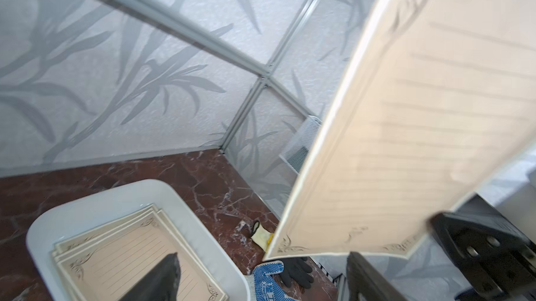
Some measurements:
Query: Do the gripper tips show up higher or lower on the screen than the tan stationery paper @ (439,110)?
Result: Lower.
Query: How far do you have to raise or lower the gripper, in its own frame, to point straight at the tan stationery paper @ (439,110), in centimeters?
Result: Up 5.1 centimeters.
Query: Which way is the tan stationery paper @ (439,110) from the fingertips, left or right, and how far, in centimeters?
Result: Right 11.8 centimeters.
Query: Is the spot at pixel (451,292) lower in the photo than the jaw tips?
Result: Yes.
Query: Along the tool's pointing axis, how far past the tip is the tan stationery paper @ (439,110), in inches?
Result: 2.7 inches.
